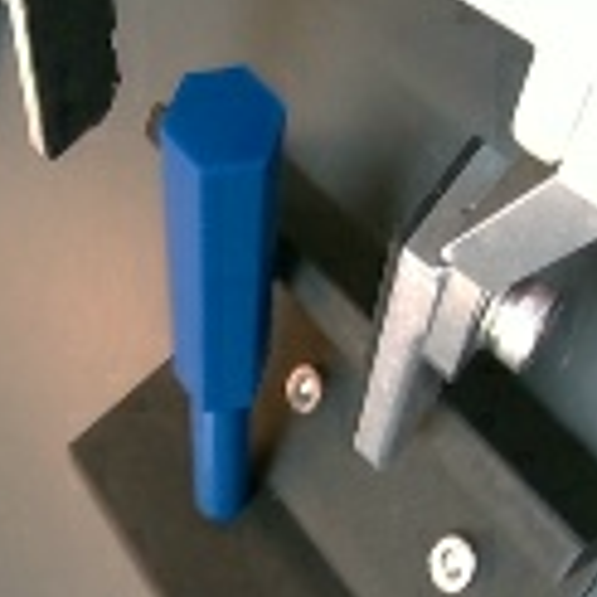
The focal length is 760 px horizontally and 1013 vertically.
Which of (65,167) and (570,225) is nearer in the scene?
(570,225)

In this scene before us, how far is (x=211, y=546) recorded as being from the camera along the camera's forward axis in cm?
20.3

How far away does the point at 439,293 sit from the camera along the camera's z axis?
0.108 meters

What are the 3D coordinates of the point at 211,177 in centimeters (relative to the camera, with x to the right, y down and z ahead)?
(-1.5, -1.5, 13.0)

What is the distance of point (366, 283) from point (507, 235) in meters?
0.073

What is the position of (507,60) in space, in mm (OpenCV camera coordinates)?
(47, -41, 191)

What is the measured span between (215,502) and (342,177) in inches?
2.93

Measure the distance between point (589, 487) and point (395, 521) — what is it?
0.169 feet

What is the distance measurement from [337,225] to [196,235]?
0.064m

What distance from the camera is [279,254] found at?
0.165 meters

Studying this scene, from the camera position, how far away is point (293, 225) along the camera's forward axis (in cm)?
17.4

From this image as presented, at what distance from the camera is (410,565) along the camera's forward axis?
0.625 ft

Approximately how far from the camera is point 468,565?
17.6 cm

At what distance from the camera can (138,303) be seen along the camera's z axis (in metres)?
0.256

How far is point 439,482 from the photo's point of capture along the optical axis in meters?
0.187

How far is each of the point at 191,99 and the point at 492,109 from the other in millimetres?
85

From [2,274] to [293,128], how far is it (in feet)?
0.474

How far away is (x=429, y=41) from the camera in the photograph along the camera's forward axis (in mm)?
202

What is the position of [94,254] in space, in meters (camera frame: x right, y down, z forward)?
(-0.074, -0.012, 0.269)
